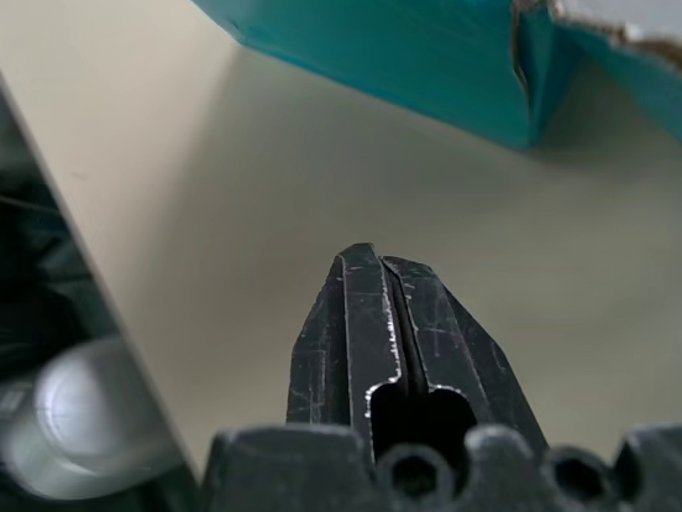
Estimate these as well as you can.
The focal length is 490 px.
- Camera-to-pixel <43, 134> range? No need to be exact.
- 8 inches.
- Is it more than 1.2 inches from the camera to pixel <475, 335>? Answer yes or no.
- Yes.
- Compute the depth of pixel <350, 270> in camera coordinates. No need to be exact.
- 3 inches.
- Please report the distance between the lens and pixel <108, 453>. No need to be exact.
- 12 inches.
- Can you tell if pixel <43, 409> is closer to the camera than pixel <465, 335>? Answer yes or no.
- No.
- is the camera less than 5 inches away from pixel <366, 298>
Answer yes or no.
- Yes.
